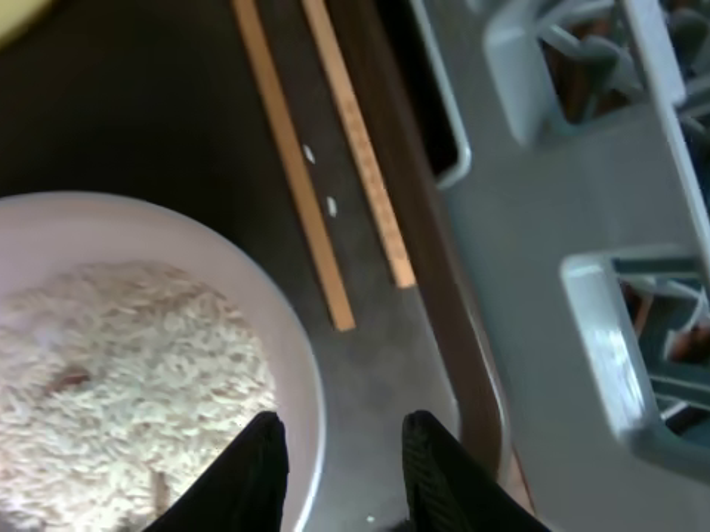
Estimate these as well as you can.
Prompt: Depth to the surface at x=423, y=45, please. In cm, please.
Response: about 16.0 centimetres

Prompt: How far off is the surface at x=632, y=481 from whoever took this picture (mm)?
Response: about 147 millimetres

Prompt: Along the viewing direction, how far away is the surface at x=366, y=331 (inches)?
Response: about 7.1 inches

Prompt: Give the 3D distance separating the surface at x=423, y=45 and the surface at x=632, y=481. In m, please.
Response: about 0.152 metres

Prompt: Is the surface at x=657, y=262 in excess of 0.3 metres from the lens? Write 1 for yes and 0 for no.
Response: 0

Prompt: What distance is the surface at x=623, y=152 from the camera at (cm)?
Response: about 11.4 centimetres

